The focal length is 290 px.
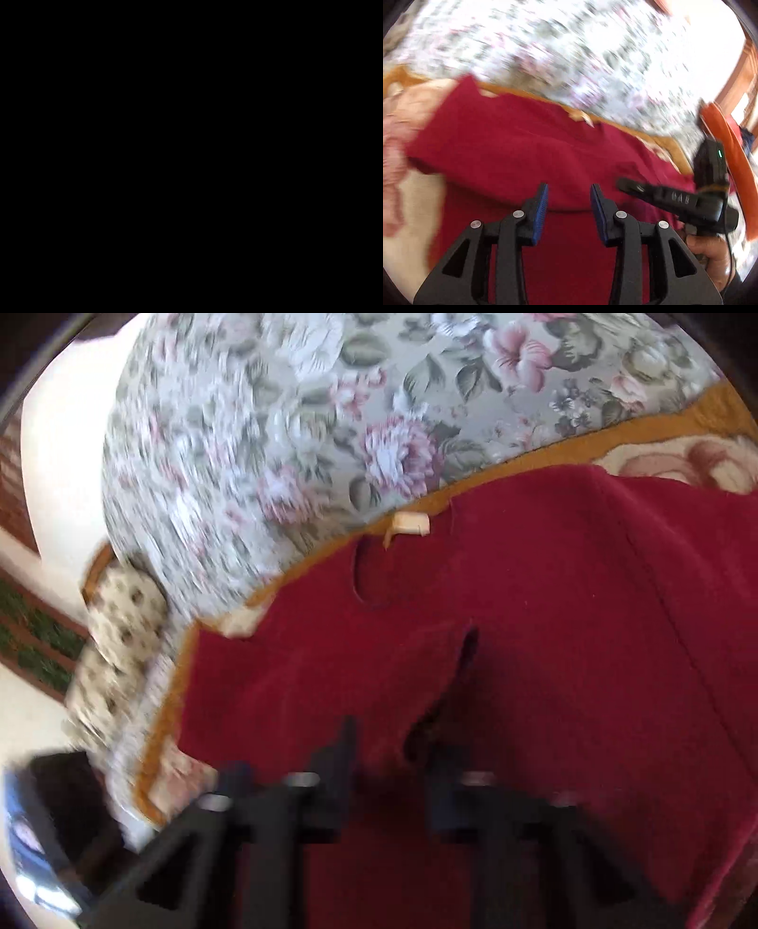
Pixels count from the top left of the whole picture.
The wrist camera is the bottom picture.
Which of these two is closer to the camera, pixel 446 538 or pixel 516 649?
pixel 516 649

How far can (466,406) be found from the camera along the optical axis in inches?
7.03

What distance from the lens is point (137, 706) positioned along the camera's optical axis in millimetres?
512

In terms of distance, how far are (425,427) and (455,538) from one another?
0.439 ft

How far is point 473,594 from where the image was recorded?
0.137 meters

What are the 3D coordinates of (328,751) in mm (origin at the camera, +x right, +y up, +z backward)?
(-17, -34, -89)

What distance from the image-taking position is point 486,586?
0.438 ft

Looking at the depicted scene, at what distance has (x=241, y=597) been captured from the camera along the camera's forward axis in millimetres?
493

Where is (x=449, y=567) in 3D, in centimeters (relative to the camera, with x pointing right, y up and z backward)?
(3.9, 4.6, -16.1)

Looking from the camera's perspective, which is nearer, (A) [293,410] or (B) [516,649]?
(B) [516,649]

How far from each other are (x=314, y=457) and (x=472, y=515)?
0.660ft

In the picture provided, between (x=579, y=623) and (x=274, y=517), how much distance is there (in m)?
0.363

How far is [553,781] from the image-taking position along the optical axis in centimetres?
7.6

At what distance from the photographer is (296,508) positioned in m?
0.318

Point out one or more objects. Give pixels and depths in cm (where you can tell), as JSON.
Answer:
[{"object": "garment", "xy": [545, 622], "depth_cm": 10.3}, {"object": "spotted cushion", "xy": [124, 616]}, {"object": "rug", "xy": [553, 455], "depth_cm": 17.0}]

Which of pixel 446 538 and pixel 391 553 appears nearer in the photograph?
pixel 446 538

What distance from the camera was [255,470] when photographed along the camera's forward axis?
11.70 inches

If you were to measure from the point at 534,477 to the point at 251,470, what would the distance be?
0.329 m
